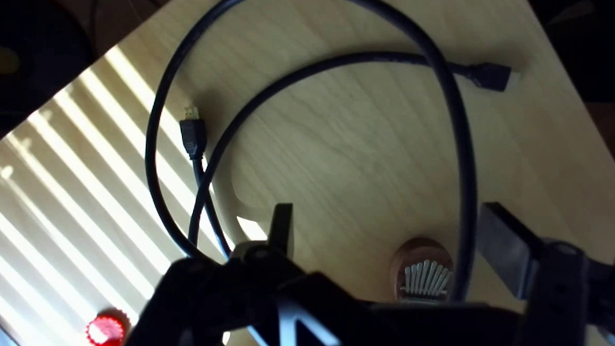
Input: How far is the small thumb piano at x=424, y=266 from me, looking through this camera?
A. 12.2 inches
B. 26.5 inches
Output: A. 12.2 inches
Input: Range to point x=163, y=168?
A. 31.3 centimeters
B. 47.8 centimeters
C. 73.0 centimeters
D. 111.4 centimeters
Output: A. 31.3 centimeters
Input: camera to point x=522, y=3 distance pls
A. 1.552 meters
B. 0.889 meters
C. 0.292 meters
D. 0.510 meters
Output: C. 0.292 meters
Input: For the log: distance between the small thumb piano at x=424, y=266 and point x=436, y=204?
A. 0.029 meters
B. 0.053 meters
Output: B. 0.053 meters
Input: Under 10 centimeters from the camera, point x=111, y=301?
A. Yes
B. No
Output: B. No
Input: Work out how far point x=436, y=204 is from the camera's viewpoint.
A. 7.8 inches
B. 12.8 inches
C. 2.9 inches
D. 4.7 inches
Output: B. 12.8 inches
